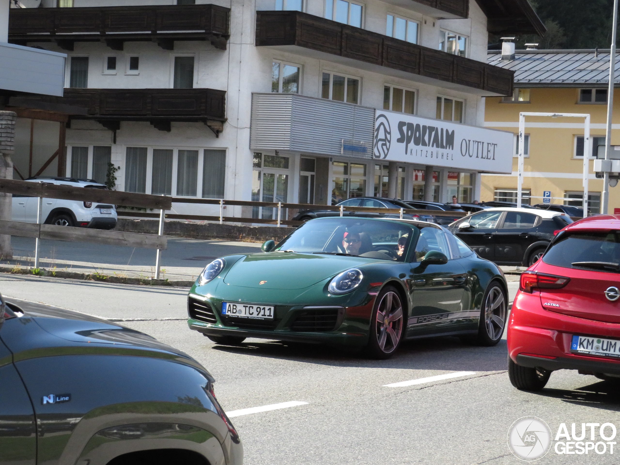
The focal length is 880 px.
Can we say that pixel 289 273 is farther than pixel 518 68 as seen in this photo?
No

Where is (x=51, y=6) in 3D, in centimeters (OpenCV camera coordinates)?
(-1065, -930, 3638)

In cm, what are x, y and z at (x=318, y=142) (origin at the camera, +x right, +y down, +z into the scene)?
(34, -349, 3431)

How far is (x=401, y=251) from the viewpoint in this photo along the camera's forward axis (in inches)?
368

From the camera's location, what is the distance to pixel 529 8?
154ft

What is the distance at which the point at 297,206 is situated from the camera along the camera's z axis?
2972 cm

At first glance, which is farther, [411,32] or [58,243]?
[411,32]

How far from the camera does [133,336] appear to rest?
301 cm

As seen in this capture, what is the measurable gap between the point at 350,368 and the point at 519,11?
42491 mm

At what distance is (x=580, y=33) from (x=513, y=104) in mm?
21800

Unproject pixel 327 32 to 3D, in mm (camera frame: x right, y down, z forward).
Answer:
(664, -7655, 33875)

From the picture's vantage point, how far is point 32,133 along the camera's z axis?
29797 millimetres

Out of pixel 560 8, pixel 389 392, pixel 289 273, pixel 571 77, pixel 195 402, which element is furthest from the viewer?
pixel 560 8

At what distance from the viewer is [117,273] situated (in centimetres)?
1468

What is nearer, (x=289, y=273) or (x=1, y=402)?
(x=1, y=402)

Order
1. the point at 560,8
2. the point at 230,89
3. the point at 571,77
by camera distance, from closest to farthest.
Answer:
the point at 230,89 → the point at 571,77 → the point at 560,8

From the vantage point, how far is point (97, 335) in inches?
110

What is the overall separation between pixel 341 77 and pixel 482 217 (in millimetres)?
16623

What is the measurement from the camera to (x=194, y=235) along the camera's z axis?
29016mm

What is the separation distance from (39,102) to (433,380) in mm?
21353

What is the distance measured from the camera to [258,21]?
32.8 meters

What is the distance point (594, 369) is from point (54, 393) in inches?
201

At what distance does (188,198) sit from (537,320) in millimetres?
25092
